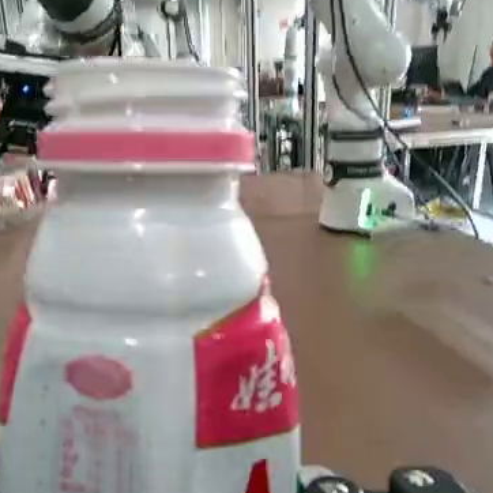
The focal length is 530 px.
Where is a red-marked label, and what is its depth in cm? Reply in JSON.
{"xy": [245, 367], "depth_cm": 8.7}
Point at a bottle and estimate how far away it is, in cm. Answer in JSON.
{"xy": [149, 435], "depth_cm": 8.3}
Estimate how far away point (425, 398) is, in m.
0.548
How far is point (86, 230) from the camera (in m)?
0.086
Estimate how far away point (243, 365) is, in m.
0.087
